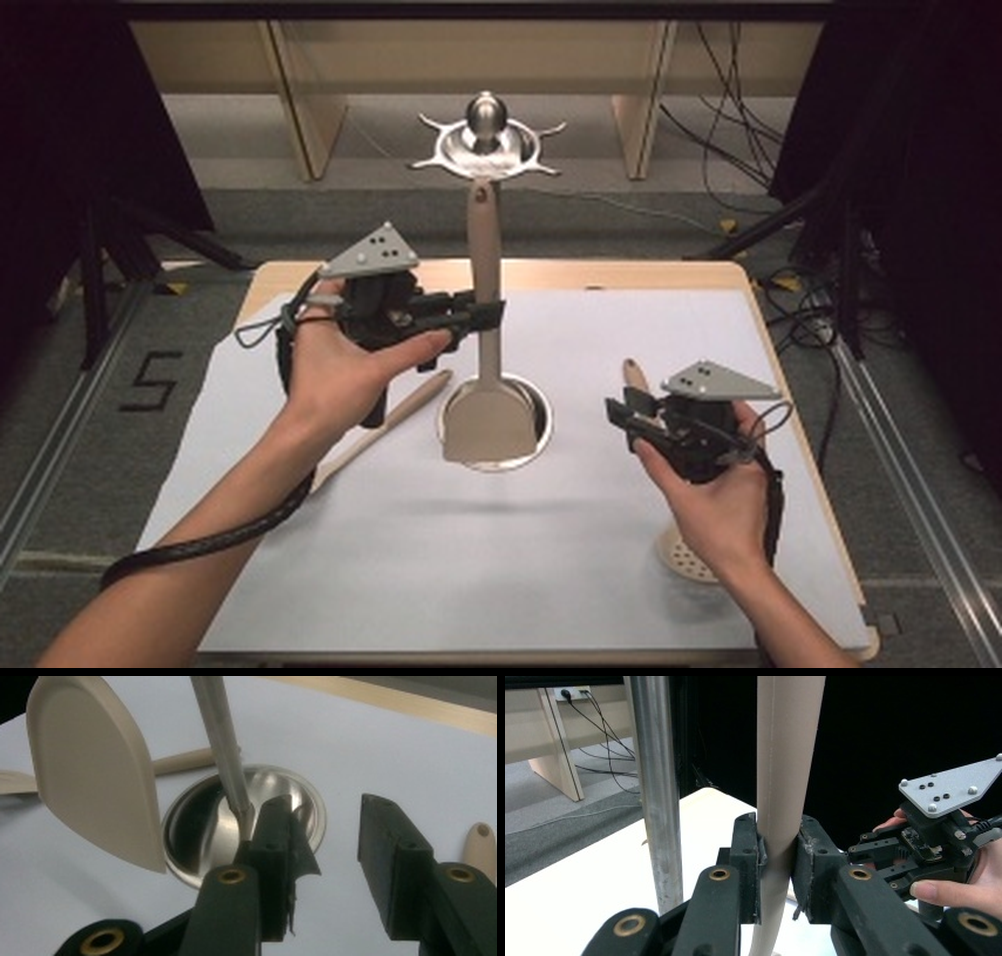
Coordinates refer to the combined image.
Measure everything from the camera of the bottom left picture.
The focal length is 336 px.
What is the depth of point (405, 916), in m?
0.077
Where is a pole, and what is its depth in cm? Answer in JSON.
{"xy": [213, 714], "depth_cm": 21.7}
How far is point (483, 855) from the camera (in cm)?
24.4
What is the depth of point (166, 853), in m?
0.277
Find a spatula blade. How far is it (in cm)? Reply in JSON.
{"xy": [93, 769], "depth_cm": 15.6}
